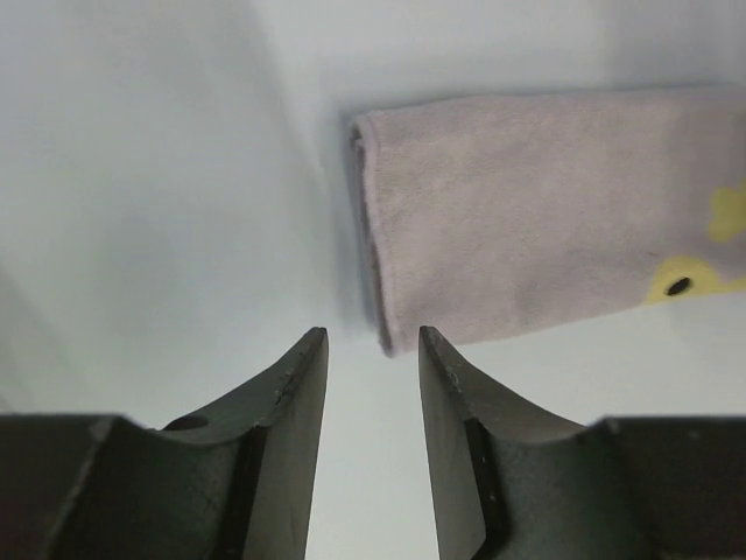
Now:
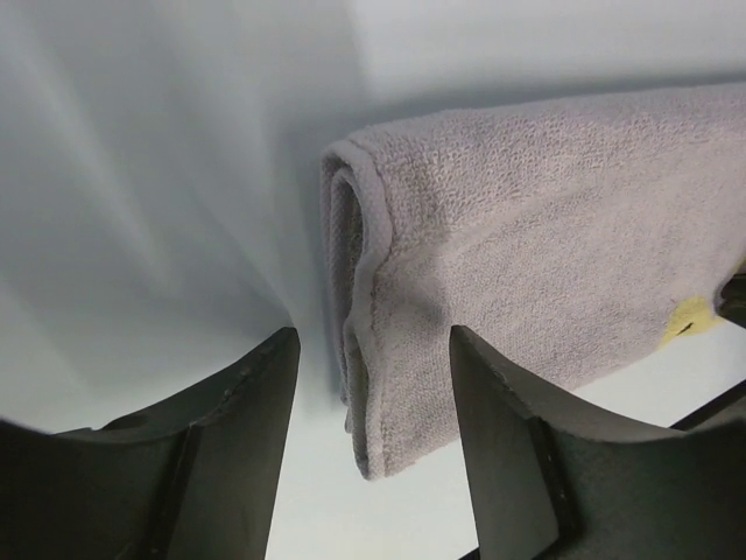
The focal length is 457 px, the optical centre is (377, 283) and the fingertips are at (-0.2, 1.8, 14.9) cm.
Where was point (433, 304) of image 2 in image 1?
[426, 229]
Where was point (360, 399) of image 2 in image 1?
[379, 296]
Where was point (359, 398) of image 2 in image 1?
[379, 296]
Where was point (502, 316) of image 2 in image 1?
[483, 246]
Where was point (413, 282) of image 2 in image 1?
[410, 215]
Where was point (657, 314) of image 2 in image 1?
[636, 263]
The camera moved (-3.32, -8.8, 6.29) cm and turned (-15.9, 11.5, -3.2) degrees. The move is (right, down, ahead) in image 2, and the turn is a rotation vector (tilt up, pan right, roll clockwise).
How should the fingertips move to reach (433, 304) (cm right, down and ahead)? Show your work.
Same point in image 1: (426, 229)
Lens distortion: small
Corrected for the turn = (426, 229) rotated by (15.9, -11.5, 3.2) degrees = (341, 93)
Disparity in y = 93 − 304 = -211 px
Pixels from centre = 93 − 283 = -190 px
Depth = (focal length × move down − pixels from centre × move ahead) / disparity = (457 × (-8.8) − (-190) × 6.29) / (-211) = (-4021.6 − (-1195.1)) / (-211) = -2826.5 / (-211) = 13.4 cm
Right of the camera = (x − centre x) × depth / focal length = (433 − 377) × 13.4 / 457 = 1.6 cm
Down from the camera = (y − centre y) × depth / focal length = (304 − 283) × 13.4 / 457 = 0.6 cm
Offset = (right, down, depth) − fingertips = (1.6, 0.6, 13.4) − (-0.2, 1.8, 14.9) = (1.8, -1.2, -1.5) cm
Between the fingers? no
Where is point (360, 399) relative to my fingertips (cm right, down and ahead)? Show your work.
Same point in image 1: (379, 296)
Lens distortion: small
Corrected for the turn = (379, 296) rotated by (15.9, -11.5, 3.2) degrees = (287, 163)
Disparity in y = 163 − 399 = -236 px
Pixels from centre = 163 − 283 = -120 px
Depth = (focal length × move down − pixels from centre × move ahead) / disparity = (457 × (-8.8) − (-120) × 6.29) / (-236) = (-4021.6 − (-754.8)) / (-236) = -3266.8 / (-236) = 13.8 cm
Right of the camera = (x − centre x) × depth / focal length = (360 − 377) × 13.8 / 457 = -0.5 cm
Down from the camera = (y − centre y) × depth / focal length = (399 − 283) × 13.8 / 457 = 3.5 cm
Offset = (right, down, depth) − fingertips = (-0.5, 3.5, 13.8) − (-0.2, 1.8, 14.9) = (-0.3, 1.7, -1.1) cm
Between the fingers? yes
